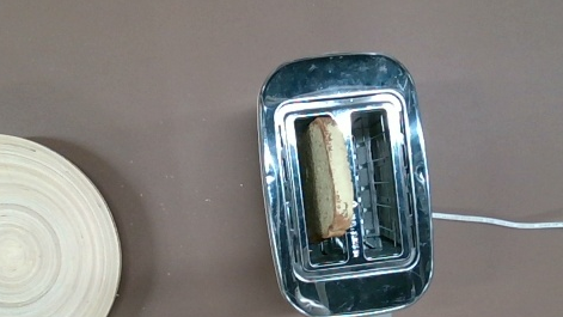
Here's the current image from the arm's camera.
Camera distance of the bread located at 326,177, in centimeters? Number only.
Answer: 41.2
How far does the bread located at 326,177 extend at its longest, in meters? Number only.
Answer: 0.110
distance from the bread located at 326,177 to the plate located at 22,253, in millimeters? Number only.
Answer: 431
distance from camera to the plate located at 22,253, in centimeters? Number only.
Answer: 58.9
